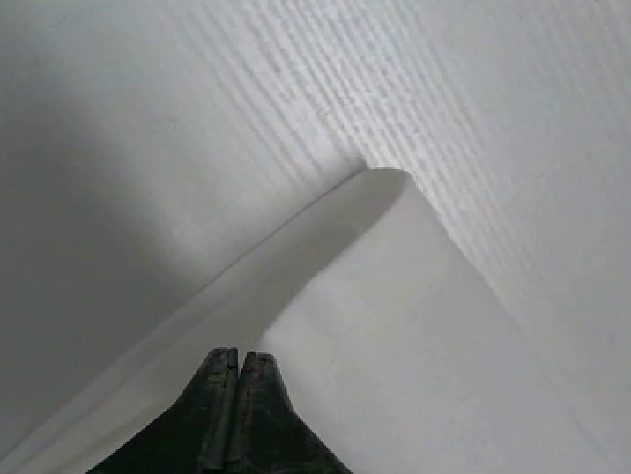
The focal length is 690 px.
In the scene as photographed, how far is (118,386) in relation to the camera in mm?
207

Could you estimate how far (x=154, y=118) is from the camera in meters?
0.193

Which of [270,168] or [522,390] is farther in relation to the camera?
[522,390]

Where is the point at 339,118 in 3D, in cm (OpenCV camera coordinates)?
(0.7, -3.4, 20.3)

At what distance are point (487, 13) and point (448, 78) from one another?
0.068 feet

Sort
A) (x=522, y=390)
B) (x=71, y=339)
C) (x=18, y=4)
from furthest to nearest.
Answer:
(x=522, y=390) → (x=71, y=339) → (x=18, y=4)

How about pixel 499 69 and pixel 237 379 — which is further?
pixel 499 69

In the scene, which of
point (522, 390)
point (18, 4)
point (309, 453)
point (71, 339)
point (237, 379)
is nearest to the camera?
point (309, 453)

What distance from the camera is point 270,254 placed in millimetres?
207

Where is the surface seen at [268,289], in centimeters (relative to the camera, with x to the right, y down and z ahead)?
(-1.4, 1.6, 21.0)

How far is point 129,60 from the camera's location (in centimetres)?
18.8

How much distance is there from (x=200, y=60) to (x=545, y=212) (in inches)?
4.53

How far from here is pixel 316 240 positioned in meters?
0.210

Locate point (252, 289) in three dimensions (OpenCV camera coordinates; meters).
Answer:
(-0.019, 0.016, 0.209)

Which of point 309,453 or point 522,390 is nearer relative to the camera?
point 309,453

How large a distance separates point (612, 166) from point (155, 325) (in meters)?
0.149

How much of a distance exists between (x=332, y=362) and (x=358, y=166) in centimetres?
6.2

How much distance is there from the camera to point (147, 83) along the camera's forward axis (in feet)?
0.625

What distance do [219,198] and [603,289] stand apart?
0.424 ft

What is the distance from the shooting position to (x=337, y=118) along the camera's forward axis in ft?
0.666

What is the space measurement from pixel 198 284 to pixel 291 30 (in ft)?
0.252

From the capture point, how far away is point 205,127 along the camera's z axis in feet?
0.643

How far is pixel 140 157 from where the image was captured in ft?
0.637
